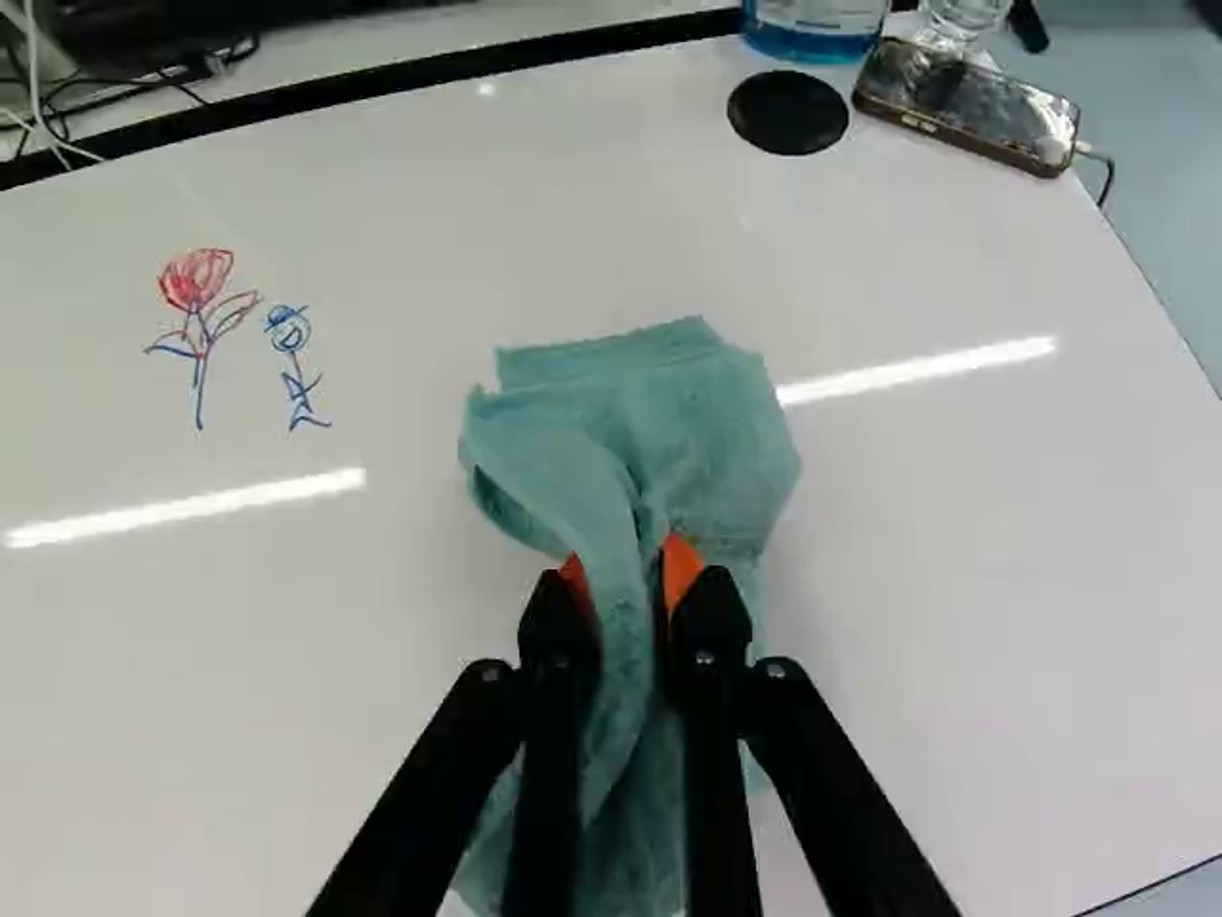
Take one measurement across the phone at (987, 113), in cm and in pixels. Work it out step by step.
Actual size: about 16.2 cm
Endpoints: (864, 67), (1073, 145)
Size in the image = sqrt((1073 - 864)^2 + (145 - 67)^2) = 223 px
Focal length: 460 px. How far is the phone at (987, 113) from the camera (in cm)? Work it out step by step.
Distance from the camera = focal length * actual size / size in the image = 460 * 16.2 / 223 = 33.4 cm
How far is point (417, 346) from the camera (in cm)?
28.7
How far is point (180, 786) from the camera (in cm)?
21.5
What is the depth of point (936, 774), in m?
0.214
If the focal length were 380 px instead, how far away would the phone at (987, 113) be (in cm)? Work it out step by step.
Distance from the camera = focal length * actual size / size in the image = 380 * 16.2 / 223 = 27.6 cm
